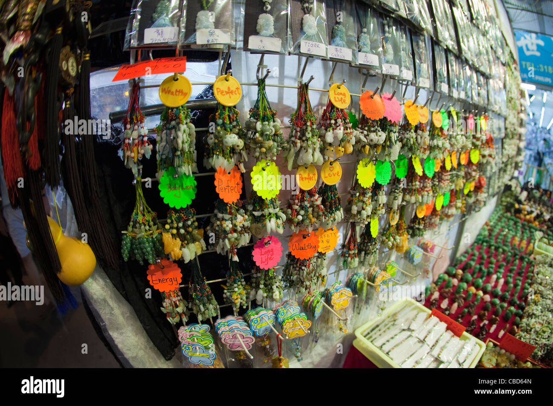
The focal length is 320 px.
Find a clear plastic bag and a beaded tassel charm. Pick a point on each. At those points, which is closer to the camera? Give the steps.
Clear plastic bag: at (391, 47), depth ≈ 63.0 cm
Beaded tassel charm: at (135, 134), depth ≈ 45.6 cm
Comparison: 45.6 < 63.0
Closer: beaded tassel charm
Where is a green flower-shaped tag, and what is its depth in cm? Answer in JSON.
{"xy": [177, 188], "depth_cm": 48.3}
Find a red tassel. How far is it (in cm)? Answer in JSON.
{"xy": [36, 135], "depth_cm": 44.9}
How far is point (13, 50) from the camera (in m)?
0.426
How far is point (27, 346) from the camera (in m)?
0.640
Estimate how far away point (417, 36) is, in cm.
72.3
